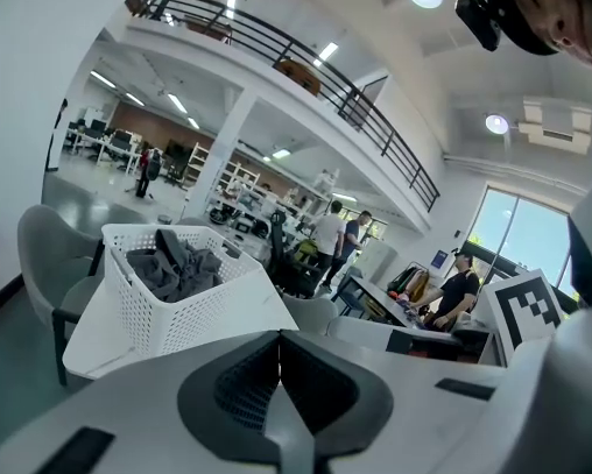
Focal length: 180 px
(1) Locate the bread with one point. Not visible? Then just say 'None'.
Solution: None
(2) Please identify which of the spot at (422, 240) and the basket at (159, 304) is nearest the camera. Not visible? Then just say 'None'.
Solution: The basket at (159, 304) is nearer the lens.
